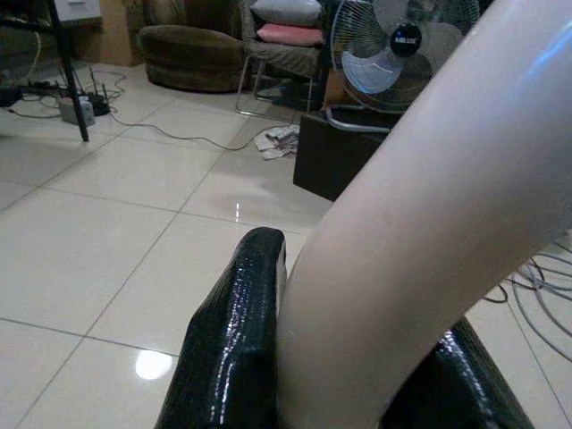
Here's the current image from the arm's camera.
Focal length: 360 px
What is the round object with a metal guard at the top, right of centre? An electric fan
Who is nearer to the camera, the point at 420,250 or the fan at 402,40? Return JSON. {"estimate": "point at 420,250"}
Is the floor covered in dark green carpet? No, it has pale, shiny tiles.
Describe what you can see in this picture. A smooth, pale, rounded object is close to the camera between two dark gripper fingers, with a tiled floor, cables and some furniture behind it.
